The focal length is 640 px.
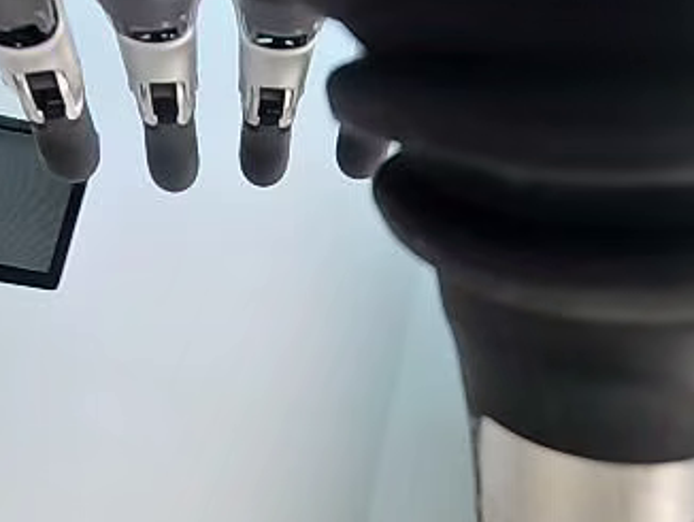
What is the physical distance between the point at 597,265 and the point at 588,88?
1.4 centimetres

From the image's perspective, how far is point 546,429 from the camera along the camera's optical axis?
0.066 metres

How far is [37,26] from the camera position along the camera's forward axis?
10.6 cm

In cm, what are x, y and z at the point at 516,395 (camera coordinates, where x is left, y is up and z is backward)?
(-1.7, -1.4, -6.7)

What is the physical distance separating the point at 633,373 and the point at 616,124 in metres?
0.024

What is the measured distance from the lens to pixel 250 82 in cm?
16.3

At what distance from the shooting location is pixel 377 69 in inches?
2.42

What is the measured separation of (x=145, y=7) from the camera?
11.1cm

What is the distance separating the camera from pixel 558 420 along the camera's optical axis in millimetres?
65

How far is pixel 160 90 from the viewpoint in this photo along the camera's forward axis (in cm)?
15.9

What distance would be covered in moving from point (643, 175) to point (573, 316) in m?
0.013

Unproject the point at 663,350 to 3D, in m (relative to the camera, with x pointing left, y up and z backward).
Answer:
(-0.029, -0.008, -0.061)

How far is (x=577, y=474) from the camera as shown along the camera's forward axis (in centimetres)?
6.7

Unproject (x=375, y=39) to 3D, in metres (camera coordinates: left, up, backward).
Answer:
(-0.003, 0.022, -0.062)

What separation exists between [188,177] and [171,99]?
41mm

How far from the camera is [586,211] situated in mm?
56
